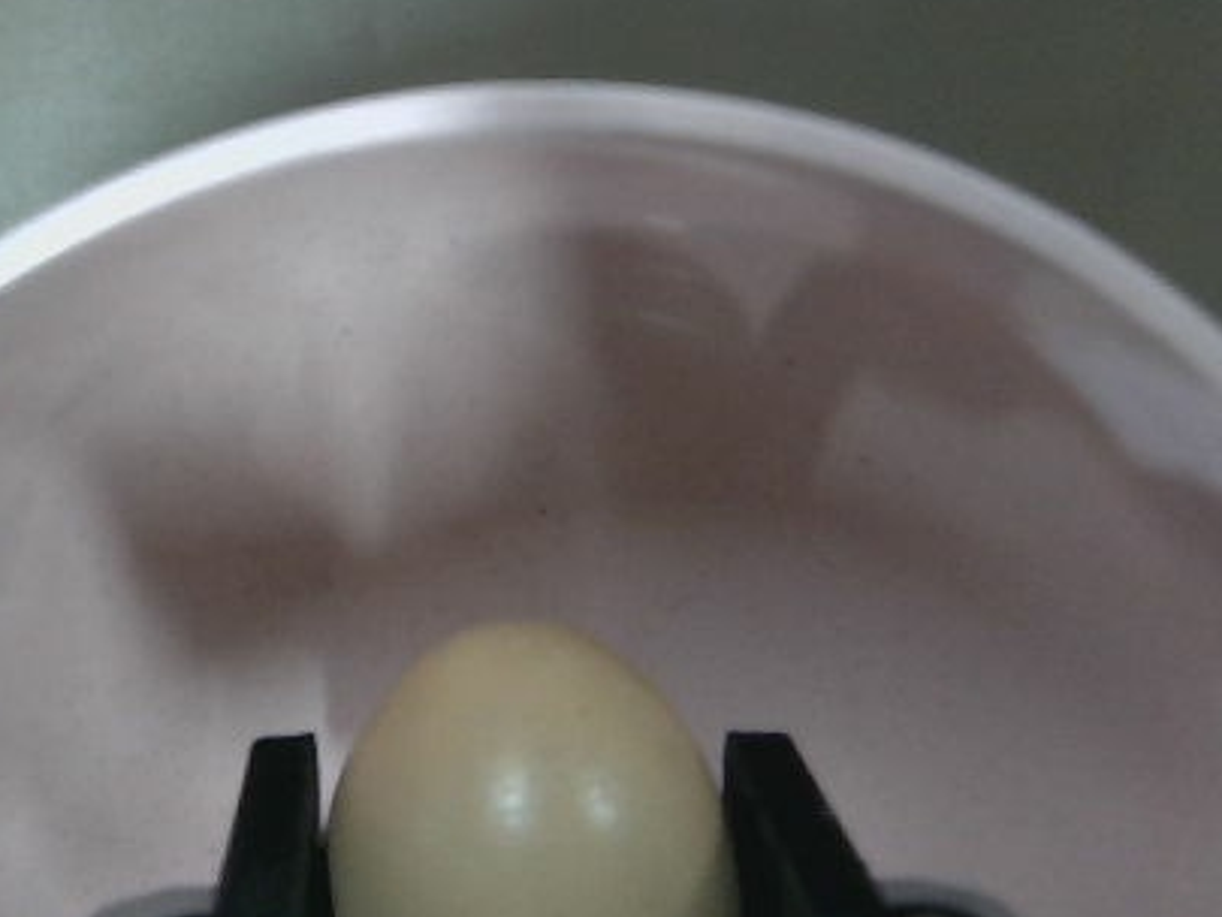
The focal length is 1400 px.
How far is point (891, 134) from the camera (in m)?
0.168
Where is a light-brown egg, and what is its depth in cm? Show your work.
Position in the image: (529, 815)
Edges: (327, 831), (725, 831)
Span in pixels = 725 - 327 = 398 px
True span: about 4.0 cm
Depth = focal length * true span / span in pixels = 1400 * 4.0 / 398 = 14.1 cm
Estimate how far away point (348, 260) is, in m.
0.163
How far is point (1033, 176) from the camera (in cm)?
16.9
